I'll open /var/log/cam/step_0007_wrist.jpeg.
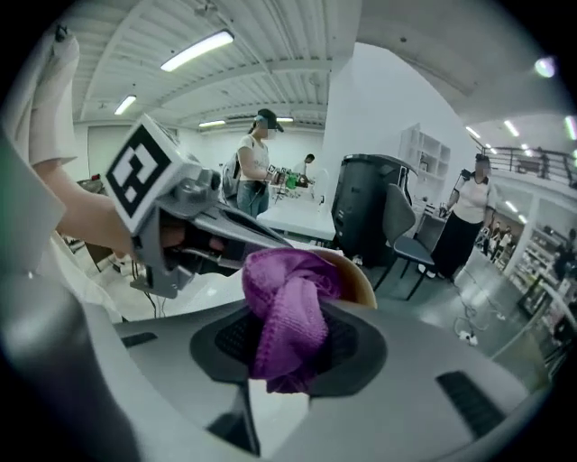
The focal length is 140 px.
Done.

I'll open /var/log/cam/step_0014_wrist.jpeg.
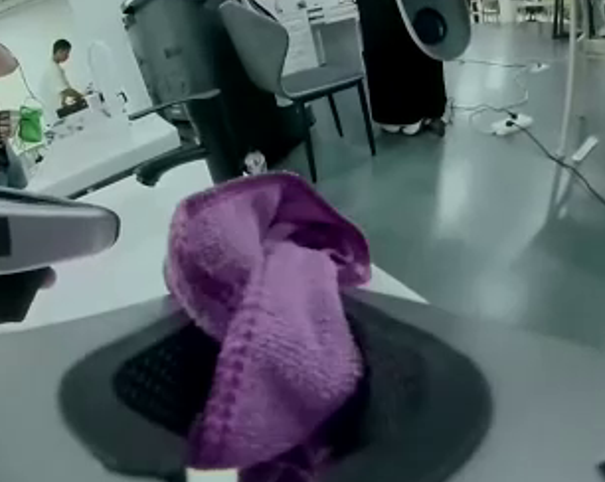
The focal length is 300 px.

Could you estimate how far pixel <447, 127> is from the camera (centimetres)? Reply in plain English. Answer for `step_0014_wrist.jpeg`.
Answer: Around 137.6 cm.
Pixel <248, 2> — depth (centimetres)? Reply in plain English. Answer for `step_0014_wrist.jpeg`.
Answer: The camera is 101.8 cm from pixel <248, 2>.
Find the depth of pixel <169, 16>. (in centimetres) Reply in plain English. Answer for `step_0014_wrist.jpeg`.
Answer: Somewhere near 88.4 cm.
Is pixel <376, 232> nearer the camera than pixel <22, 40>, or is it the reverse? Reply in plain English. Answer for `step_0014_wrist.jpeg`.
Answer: Pixel <376, 232>, it seems.
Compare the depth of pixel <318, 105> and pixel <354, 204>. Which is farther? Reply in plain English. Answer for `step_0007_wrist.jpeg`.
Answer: The farther one is pixel <318, 105>.
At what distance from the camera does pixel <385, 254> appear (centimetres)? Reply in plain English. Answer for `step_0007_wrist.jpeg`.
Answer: 114.6 cm or so.
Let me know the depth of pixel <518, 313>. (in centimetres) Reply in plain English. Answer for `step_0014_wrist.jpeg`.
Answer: Estimated at 66.8 cm.
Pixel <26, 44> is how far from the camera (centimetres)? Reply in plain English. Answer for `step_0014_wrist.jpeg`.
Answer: That's 211.4 cm.
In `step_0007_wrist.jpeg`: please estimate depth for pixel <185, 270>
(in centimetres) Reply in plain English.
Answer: Estimated at 10.7 cm.
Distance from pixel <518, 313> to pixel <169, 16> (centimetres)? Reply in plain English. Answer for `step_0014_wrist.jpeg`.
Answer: 152.1 cm
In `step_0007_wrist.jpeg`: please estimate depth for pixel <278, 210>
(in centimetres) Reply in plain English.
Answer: It's about 90.5 cm away.
